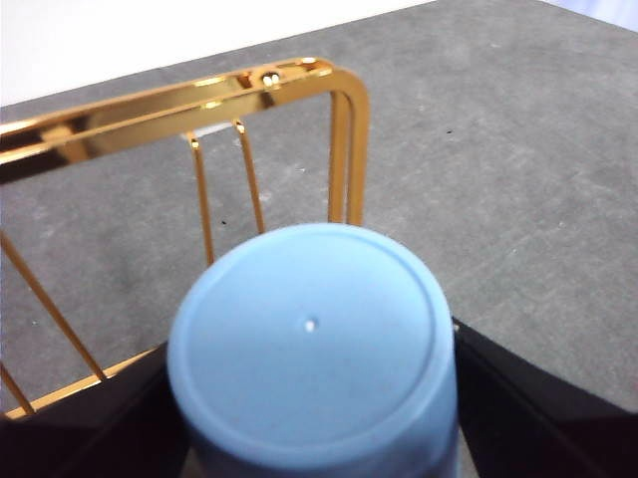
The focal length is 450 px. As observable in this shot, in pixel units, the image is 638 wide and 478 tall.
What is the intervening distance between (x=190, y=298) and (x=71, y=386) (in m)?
0.194

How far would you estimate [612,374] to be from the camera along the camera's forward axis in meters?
0.246

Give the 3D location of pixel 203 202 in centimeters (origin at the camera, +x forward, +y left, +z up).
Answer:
(34.5, 9.3, 2.8)

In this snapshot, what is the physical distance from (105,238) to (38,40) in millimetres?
265

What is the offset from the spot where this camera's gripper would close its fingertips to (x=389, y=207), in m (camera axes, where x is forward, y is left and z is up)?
(0.216, -0.049, 0.052)

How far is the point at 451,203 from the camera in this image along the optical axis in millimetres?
352

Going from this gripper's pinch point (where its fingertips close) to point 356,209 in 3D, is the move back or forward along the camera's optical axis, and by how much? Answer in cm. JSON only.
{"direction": "forward", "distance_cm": 4.6}

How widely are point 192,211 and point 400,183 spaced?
0.545ft

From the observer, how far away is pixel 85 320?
274 millimetres

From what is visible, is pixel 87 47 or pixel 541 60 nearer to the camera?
pixel 87 47

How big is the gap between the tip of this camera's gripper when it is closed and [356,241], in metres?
0.041

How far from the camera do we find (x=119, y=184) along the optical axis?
14.61 inches

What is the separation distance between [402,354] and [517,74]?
1.707ft

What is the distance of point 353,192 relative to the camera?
17.4 centimetres

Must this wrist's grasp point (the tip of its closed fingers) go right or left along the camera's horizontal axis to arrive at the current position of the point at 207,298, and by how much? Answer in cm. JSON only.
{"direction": "left", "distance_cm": 2.5}

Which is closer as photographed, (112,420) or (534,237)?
(112,420)

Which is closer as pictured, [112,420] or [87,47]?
[112,420]

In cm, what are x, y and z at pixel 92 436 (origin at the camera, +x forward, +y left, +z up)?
(7.4, 3.8, -3.2)

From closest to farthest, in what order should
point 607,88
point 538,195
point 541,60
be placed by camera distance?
point 538,195 < point 607,88 < point 541,60

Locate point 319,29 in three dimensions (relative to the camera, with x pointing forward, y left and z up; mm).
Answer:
(614, 9, 285)

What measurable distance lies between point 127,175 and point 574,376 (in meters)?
0.353

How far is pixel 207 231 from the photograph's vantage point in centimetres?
31.9

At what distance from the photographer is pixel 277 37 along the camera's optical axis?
23.18 inches

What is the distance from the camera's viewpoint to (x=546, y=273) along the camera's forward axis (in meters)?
0.300

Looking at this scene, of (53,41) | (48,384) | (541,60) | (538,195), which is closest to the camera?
(48,384)

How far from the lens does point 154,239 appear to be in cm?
32.4
